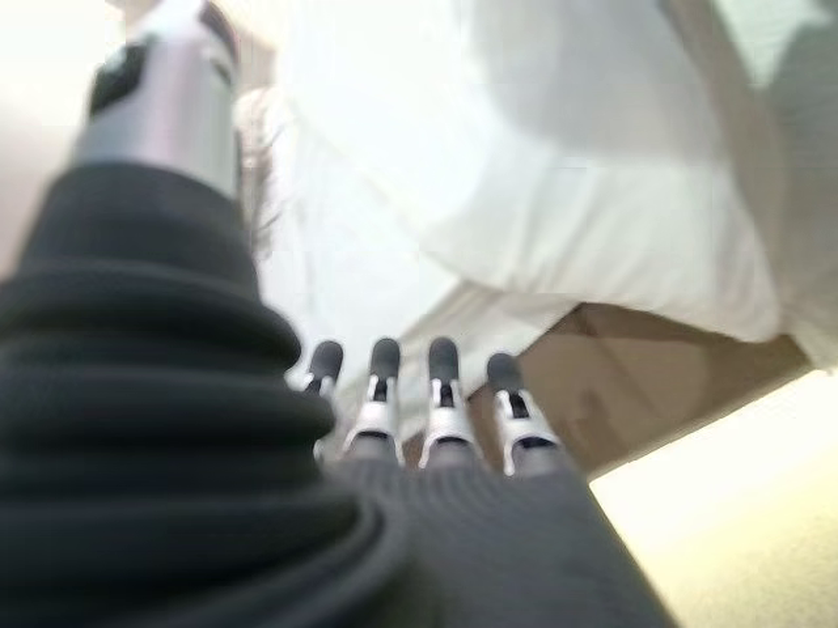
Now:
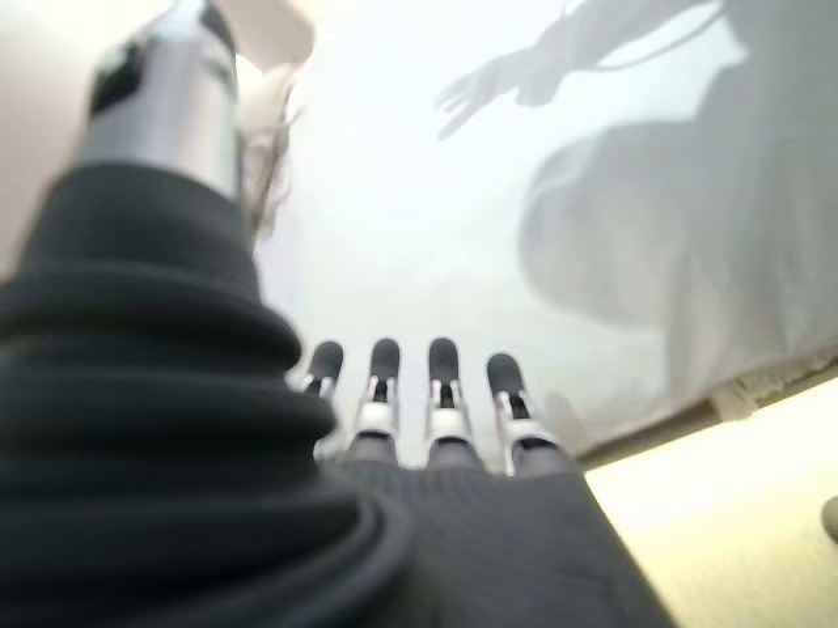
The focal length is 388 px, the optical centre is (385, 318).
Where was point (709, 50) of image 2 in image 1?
out of view
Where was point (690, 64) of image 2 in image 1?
out of view
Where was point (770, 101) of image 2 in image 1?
out of view
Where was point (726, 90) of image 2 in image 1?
out of view
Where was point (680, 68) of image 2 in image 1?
out of view
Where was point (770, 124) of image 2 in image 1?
out of view
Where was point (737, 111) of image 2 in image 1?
out of view
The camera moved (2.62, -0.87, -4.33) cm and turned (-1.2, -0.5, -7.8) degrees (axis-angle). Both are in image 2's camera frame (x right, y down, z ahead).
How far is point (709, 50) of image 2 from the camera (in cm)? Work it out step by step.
Same point in image 1: out of view, so can't triangulate
Depth by eye ≈ 24.8 cm
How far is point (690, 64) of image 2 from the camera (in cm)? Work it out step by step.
Same point in image 1: out of view, so can't triangulate
Depth by eye ≈ 25.6 cm
